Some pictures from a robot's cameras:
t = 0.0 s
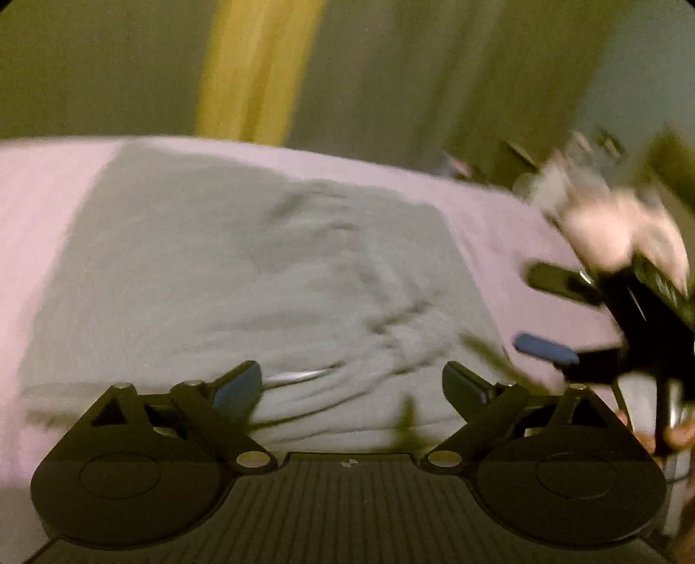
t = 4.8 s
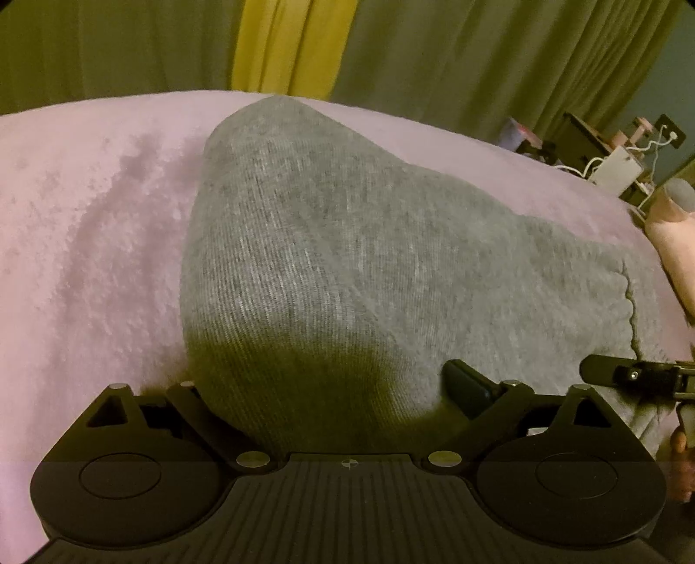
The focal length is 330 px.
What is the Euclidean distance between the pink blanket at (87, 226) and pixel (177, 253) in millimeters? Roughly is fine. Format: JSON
{"result_mm": 66}
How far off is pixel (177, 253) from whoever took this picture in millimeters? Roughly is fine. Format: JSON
{"result_mm": 154}
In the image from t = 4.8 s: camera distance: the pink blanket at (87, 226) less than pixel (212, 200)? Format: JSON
{"result": false}
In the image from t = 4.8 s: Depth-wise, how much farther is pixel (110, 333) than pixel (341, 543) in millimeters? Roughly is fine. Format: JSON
{"result_mm": 80}
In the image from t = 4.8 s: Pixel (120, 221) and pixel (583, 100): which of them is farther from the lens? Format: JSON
{"result": "pixel (583, 100)"}
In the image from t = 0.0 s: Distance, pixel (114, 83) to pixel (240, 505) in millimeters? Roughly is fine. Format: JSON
{"result_mm": 1214}
